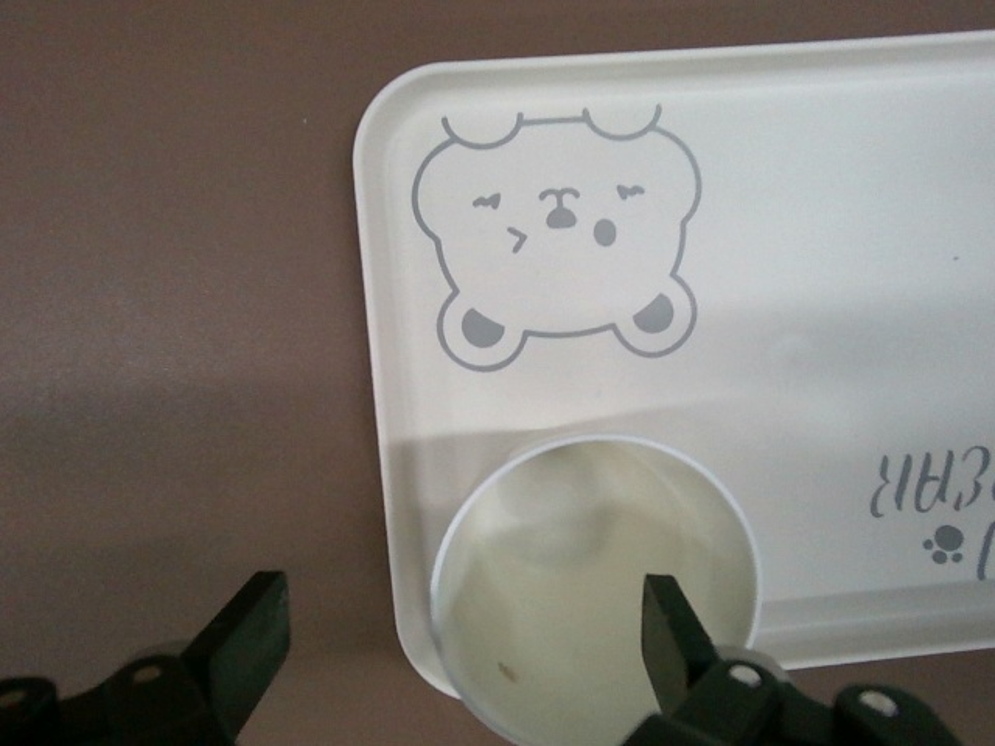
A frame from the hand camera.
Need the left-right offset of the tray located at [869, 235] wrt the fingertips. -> right 14.6 centimetres
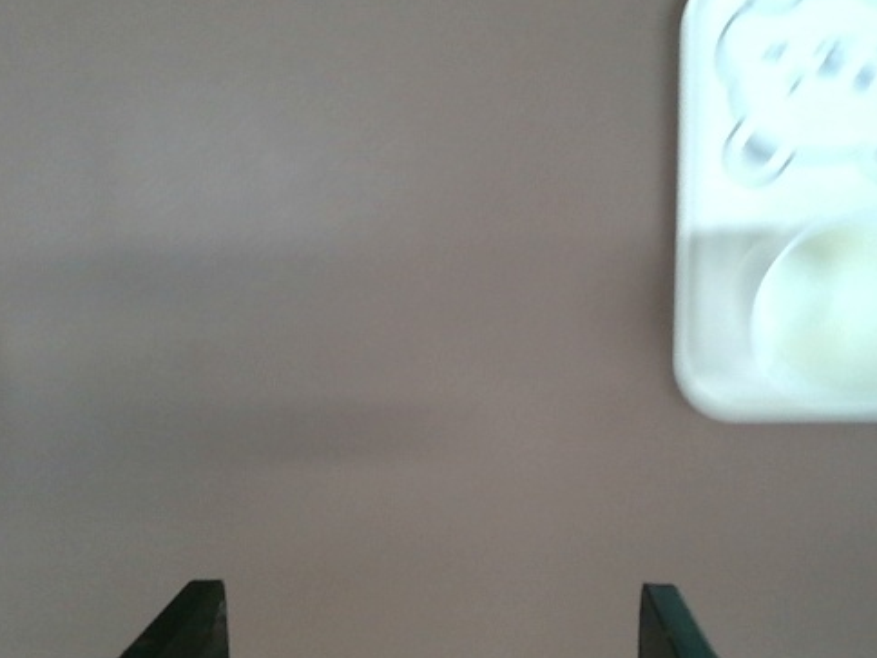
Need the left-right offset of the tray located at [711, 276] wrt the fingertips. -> right 12.8 centimetres
